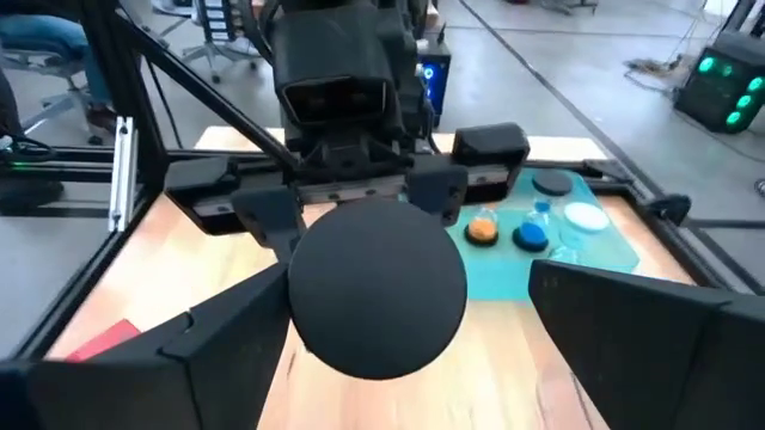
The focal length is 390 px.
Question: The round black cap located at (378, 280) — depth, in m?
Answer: Its depth is about 0.097 meters.

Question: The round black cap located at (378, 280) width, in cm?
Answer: Somewhere near 4.4 centimeters.

